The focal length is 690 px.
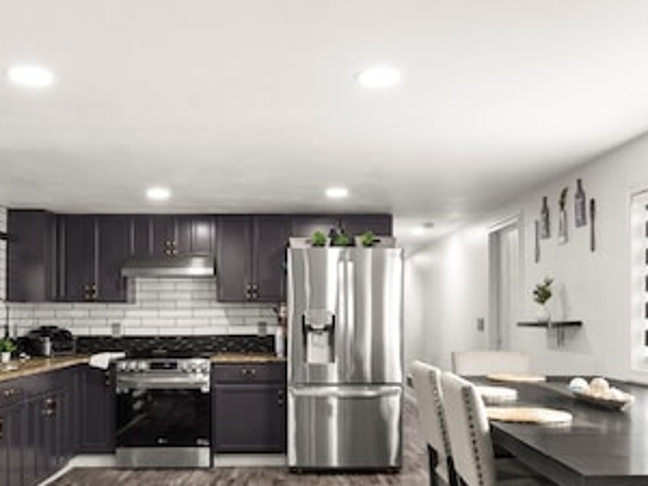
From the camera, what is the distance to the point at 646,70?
8.92 ft

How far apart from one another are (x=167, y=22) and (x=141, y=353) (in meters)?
4.28

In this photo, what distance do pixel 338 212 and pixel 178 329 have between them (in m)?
1.78

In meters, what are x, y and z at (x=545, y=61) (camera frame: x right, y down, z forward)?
(0.81, -0.65, 2.64)

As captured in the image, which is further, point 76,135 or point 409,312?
point 409,312

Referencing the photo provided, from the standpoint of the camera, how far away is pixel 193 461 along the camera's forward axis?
5395 millimetres

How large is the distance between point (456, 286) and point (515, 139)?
14.3ft

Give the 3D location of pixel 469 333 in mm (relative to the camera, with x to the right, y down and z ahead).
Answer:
(1552, 984, 7300)

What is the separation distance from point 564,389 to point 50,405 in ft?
11.7

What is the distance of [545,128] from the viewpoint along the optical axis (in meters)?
3.53

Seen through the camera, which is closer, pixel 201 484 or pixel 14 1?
pixel 14 1

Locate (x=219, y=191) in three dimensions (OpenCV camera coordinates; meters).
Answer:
(-0.76, -0.36, 5.07)

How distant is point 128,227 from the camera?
19.6 feet

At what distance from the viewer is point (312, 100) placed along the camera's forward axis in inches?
120

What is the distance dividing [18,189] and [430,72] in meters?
3.43

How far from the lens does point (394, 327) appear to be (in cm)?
533

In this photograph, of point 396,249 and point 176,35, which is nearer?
point 176,35

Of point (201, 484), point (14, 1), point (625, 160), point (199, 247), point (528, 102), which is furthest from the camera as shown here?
point (199, 247)

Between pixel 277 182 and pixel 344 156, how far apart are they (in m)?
0.84

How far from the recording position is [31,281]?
571 centimetres

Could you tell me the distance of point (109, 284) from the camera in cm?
592

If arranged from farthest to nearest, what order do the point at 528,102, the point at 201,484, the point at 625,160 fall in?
the point at 201,484 → the point at 625,160 → the point at 528,102

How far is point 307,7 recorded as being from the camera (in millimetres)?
2181
